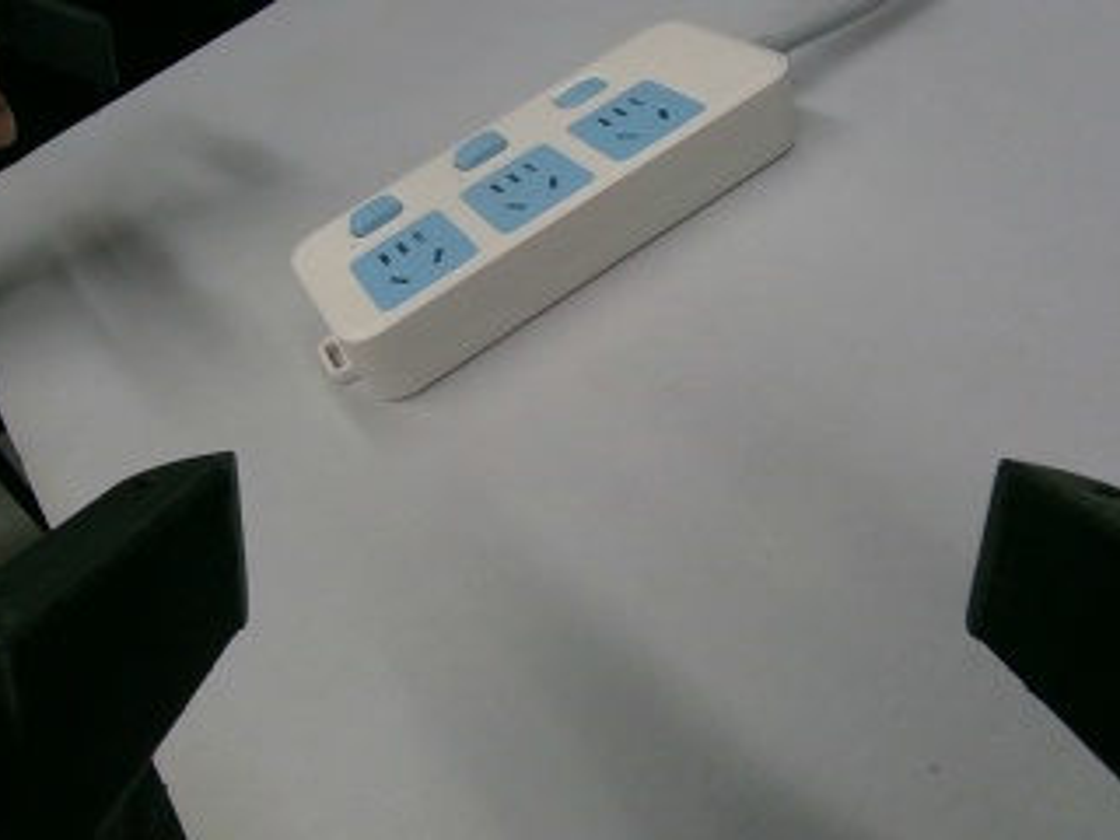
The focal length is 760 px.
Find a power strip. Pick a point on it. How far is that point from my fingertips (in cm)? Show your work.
Where the fingertips would meet: pixel (587, 463), depth ~ 11.2 cm
Power strip: pixel (551, 194), depth ~ 22.9 cm
Forward = object depth - fingertip depth = 22.9 - 11.2 = 11.7 cm
Right of the fingertips ~ -0.2 cm
Down from the fingertips ~ -7.4 cm
Total distance = sqrt(forward**2 + right**2 + down**2) = sqrt(11.7**2 + (-0.2)**2 + (-7.4)**2) = 13.8 cm
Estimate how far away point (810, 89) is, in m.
0.269
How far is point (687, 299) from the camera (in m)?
0.226
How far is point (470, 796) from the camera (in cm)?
15.9
